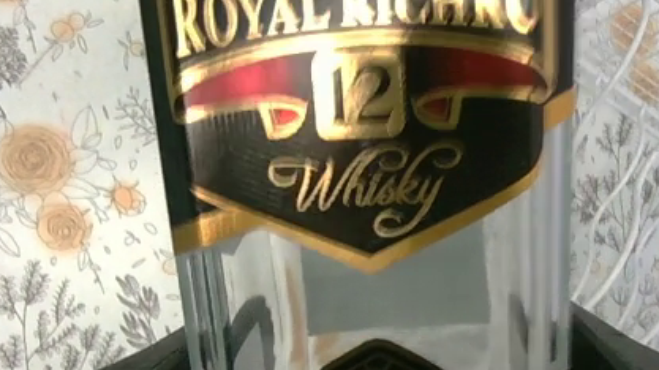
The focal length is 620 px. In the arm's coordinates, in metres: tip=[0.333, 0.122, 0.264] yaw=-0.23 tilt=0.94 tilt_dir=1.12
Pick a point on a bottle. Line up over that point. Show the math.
Bottle: at (356, 7)
Going straight down, the gripper lands at: (392, 311)
Gap right in the image ≈ -0.022 m
Gap up in the image ≈ 0.047 m
Image right, in the arm's axes = (cos(yaw), sin(yaw)) = (cos(-0.23), sin(-0.23)) = (0.974, -0.228)
Image up, in the arm's axes = (-sin(yaw), cos(yaw)) = (0.228, 0.974)
Move = gap right · image right + gap up · image up = -0.022 · (0.974, -0.228) + 0.047 · (0.228, 0.974) = (-0.011, 0.051) m
Goal = tip + move = (0.333, 0.122) + (-0.011, 0.051) = (0.322, 0.173) m
Length of the move = √((-0.011)² + 0.051²) = 0.052 m
Already lined up (within 0.02 m)? 0.052 ≥ 0.02, so no
